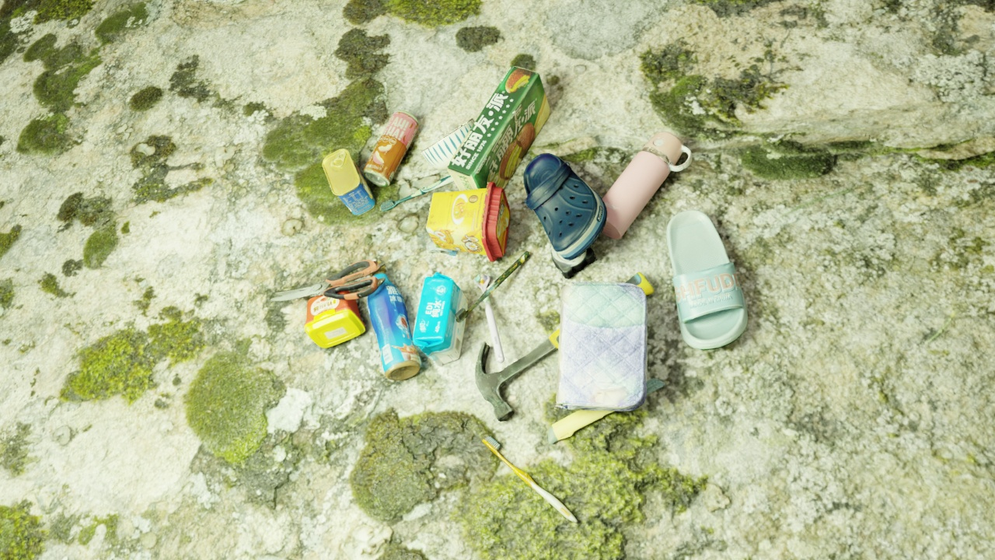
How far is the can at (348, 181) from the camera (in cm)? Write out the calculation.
Edge pixels: (331, 153), (363, 213)
Physical size ≈ 13.1 cm
Size in the image = √((363 − 331)² + (213 − 153)²) = 68 px
Focal length ≈ 710 px
Distance from the camera = focal length × physical size / size in the image = 710 × 13.1 / 68 = 136.8 cm
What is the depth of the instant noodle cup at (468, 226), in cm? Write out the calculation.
Edge pixels: (426, 221), (509, 221)
Physical size ≈ 14.3 cm
Size in the image = 509 − 426 = 83 px
Distance from the camera = focal length × physical size / size in the image = 710 × 14.3 / 83 = 122.3 cm
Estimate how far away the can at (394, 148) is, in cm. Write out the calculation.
Edge pixels: (409, 113), (373, 183)
Physical size ≈ 15.2 cm
Size in the image = √((409 − 373)² + (183 − 113)²) = 79 px
Distance from the camera = focal length × physical size / size in the image = 710 × 15.2 / 79 = 136.6 cm
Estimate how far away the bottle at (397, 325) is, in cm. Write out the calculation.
Edge pixels: (376, 273), (406, 379)
Physical size ≈ 19.0 cm
Size in the image = √((406 − 376)² + (379 − 273)²) = 110 px
Distance from the camera = focal length × physical size / size in the image = 710 × 19.0 / 110 = 122.6 cm
